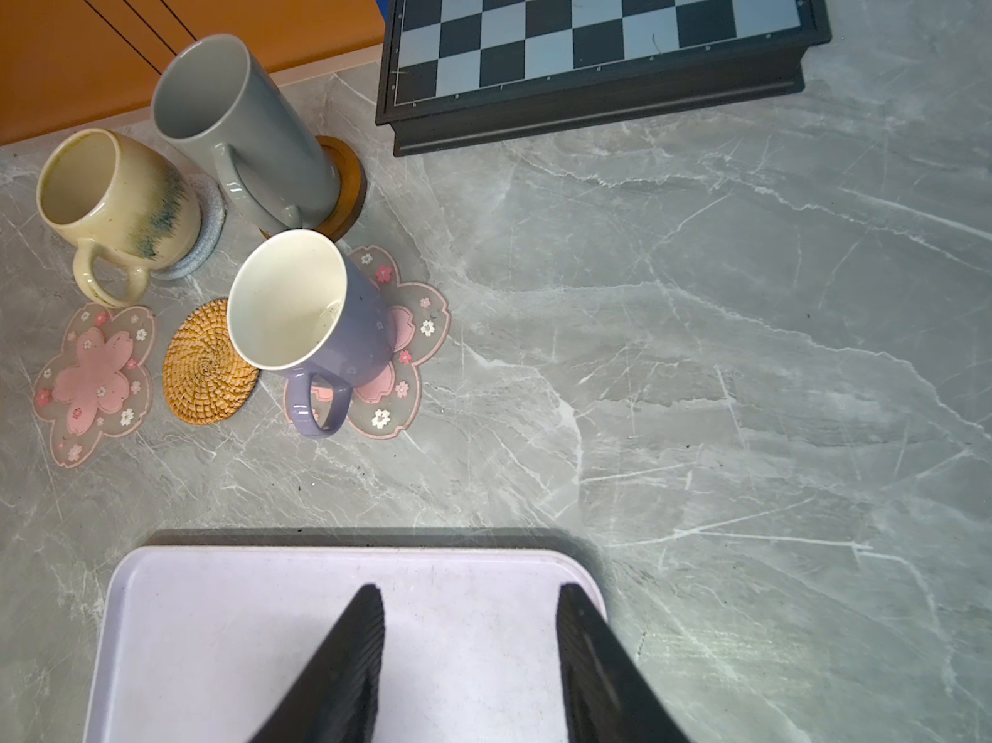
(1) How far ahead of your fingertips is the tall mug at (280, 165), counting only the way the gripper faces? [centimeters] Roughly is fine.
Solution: approx. 28 cm
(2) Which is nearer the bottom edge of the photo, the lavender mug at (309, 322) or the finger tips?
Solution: the finger tips
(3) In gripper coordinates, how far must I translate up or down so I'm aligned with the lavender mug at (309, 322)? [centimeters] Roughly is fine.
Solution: down by 3 cm
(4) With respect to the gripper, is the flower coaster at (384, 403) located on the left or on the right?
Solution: left
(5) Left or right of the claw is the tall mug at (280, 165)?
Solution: left
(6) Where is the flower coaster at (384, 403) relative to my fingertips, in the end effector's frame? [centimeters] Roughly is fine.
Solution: left by 7 cm, down by 8 cm, forward by 22 cm
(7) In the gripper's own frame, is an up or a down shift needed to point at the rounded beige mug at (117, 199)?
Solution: up
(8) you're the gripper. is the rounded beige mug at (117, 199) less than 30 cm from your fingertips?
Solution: no
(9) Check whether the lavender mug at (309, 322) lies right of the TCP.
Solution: no
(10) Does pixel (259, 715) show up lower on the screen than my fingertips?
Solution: yes
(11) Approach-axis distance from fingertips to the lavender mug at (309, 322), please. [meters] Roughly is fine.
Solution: approx. 0.25 m
